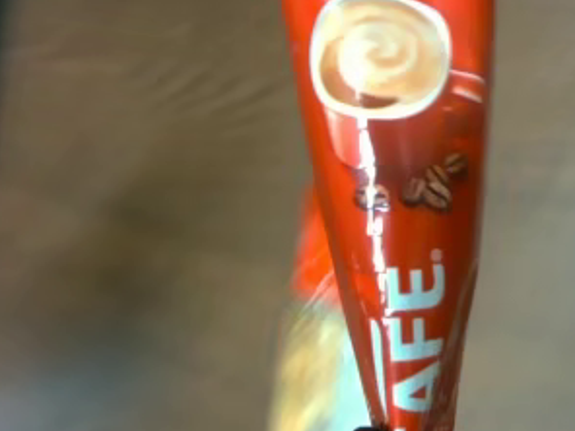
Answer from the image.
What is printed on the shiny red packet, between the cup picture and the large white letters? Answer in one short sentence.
Brown coffee beans are printed on the packet between the cup and the letters.
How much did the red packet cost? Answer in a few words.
Can't tell from the photo.
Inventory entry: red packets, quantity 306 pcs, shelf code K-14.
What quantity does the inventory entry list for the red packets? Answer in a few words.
306 pcs
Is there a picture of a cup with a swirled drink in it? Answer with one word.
Yes
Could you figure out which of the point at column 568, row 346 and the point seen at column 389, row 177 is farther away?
the point at column 568, row 346
